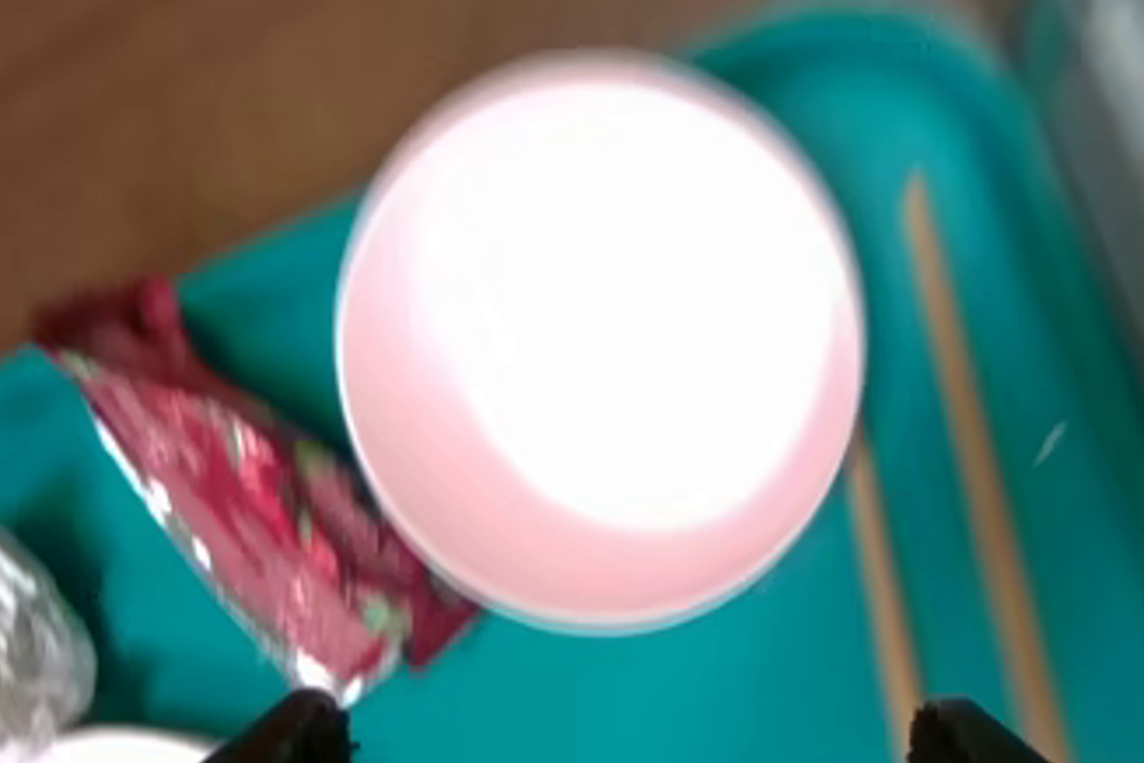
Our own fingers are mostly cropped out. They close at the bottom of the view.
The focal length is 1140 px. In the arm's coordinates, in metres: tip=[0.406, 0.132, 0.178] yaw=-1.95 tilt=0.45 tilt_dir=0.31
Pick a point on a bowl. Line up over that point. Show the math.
Bowl: at (599, 288)
Spot straight below the gripper: (829, 462)
Gap right in the image ≈ -0.058 m
Gap up in the image ≈ 0.032 m
Image right, in the arm's axes = (cos(yaw), sin(yaw)) = (cos(-1.95), sin(-1.95)) = (-0.370, -0.929)
Image up, in the arm's axes = (-sin(yaw), cos(yaw)) = (0.929, -0.370)
Move = gap right * image right + gap up * image up = -0.058 * (-0.370, -0.929) + 0.032 * (0.929, -0.370) = (0.051, 0.042) m
Goal = tip + move = (0.406, 0.132) + (0.051, 0.042) = (0.457, 0.174) m
Distance to move = sqrt(0.051^2 + 0.042^2) = 0.066 m
Lined up before moving (within 0.02 m)? 0.066 >= 0.02, so no
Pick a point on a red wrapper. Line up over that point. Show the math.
Red wrapper: at (257, 498)
Spot straight below the gripper: (829, 462)
Gap right in the image ≈ -0.139 m
Gap up in the image ≈ -0.020 m
Image right, in the arm's axes = (cos(yaw), sin(yaw)) = (cos(-1.95), sin(-1.95)) = (-0.370, -0.929)
Image up, in the arm's axes = (-sin(yaw), cos(yaw)) = (0.929, -0.370)
Move = gap right * image right + gap up * image up = -0.139 * (-0.370, -0.929) + (-0.020) * (0.929, -0.370) = (0.033, 0.137) m
Goal = tip + move = (0.406, 0.132) + (0.033, 0.137) = (0.439, 0.269) m
Distance to move = sqrt(0.033^2 + 0.137^2) = 0.141 m
Lined up before moving (within 0.02 m)? 0.141 >= 0.02, so no
